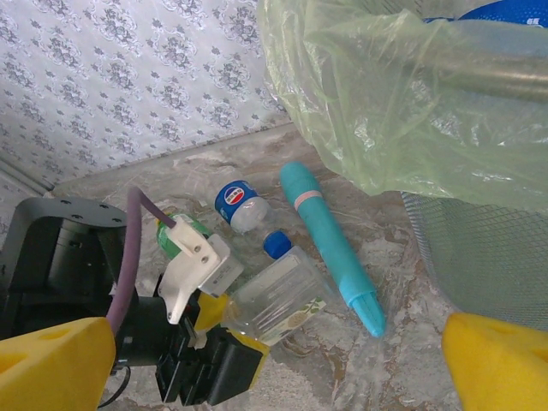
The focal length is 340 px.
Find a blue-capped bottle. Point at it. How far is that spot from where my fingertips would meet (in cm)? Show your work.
Where the fingertips would meet: pixel (278, 332), depth: about 9.3 cm
Blue-capped bottle: pixel (248, 213), depth: about 41.0 cm
Forward = object depth - fingertip depth = 41.0 - 9.3 = 31.7 cm
Right of the fingertips: about -3.3 cm
Down from the fingertips: about -2.6 cm
Straight-line distance = sqrt(forward^2 + right^2 + down^2) = sqrt(31.7^2 + (-3.3)^2 + (-2.6)^2) = 32.0 cm
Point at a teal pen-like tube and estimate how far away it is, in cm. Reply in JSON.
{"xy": [300, 184], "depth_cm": 41.1}
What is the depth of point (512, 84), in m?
0.074
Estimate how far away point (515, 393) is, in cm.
6.8
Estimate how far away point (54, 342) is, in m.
0.075
